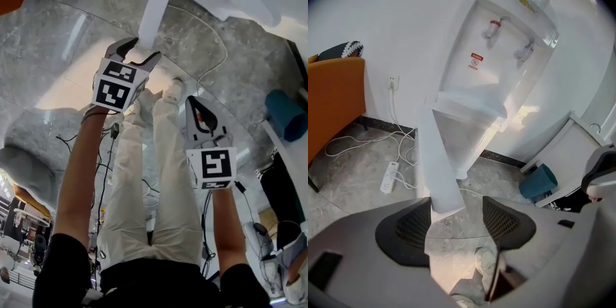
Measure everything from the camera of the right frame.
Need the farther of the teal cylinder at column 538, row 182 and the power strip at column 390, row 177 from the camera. teal cylinder
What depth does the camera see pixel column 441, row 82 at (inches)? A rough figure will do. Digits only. 8
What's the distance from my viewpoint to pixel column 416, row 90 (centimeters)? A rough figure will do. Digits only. 44
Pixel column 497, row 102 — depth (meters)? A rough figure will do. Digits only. 0.28
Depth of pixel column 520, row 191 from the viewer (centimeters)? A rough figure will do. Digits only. 75
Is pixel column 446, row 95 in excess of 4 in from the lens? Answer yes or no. yes
